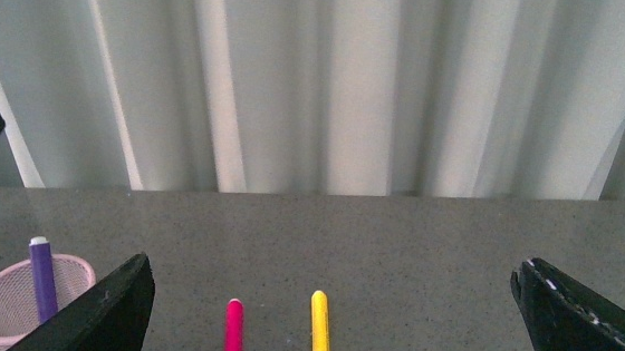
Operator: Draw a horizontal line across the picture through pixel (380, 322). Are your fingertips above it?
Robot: yes
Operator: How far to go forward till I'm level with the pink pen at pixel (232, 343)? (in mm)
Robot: 199
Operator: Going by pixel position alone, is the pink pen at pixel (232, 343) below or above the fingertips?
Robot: below
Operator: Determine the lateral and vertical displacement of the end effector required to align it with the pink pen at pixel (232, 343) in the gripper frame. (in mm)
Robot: left: 63; down: 276
